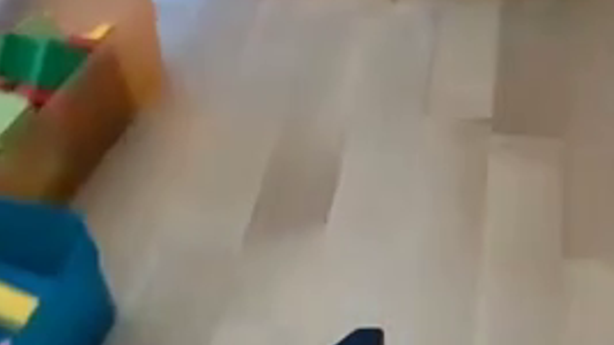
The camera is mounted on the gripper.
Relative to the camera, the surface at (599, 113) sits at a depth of 48.0 cm.
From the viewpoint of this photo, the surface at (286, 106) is 52.7 cm away.
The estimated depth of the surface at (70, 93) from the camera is 47.3 cm.
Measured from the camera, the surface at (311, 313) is 40.8 cm away.
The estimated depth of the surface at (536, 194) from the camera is 44.2 cm.
